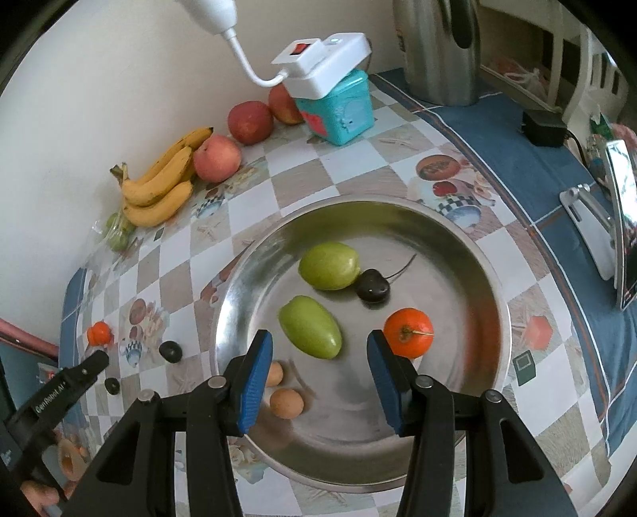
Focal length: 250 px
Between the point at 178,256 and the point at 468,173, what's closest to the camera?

The point at 468,173.

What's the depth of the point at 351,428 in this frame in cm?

16 centimetres.

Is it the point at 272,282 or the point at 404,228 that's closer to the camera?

The point at 404,228.

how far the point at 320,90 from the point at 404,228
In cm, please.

16 centimetres.

